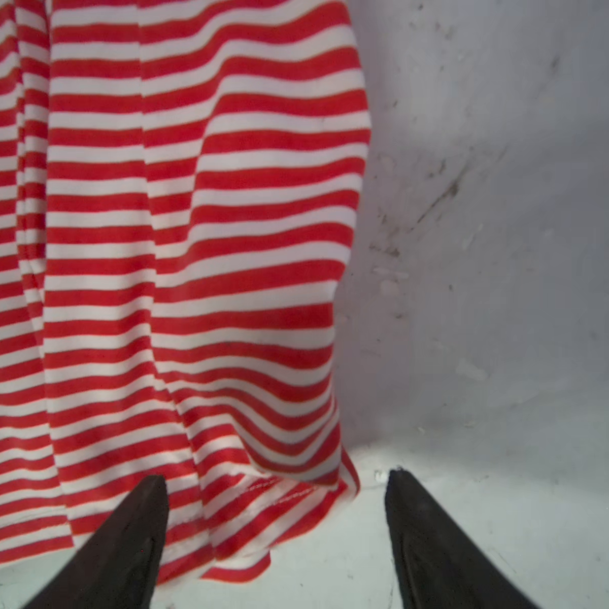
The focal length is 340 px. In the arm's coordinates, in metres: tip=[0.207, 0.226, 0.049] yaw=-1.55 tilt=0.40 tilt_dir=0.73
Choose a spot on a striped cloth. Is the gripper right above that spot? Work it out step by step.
Striped cloth: pixel (114, 157)
Where the gripper would land: (278, 467)
Error right in the image ≈ -0.054 m
Error up in the image ≈ 0.087 m
Image right, in the arm's axes = (cos(yaw), sin(yaw)) = (cos(-1.55), sin(-1.55)) = (0.021, -1.000)
Image up, in the arm's axes = (-sin(yaw), cos(yaw)) = (1.000, 0.021)
Move = error right × image right + error up × image up = -0.054 × (0.021, -1.000) + 0.087 × (1.000, 0.021) = (0.086, 0.056) m
New position = tip + move = (0.207, 0.226) + (0.086, 0.056) = (0.293, 0.282) m
Distance to move = √(0.086² + 0.056²) = 0.103 m
Lined up (within 0.02 m)? 0.103 ≥ 0.02, so no
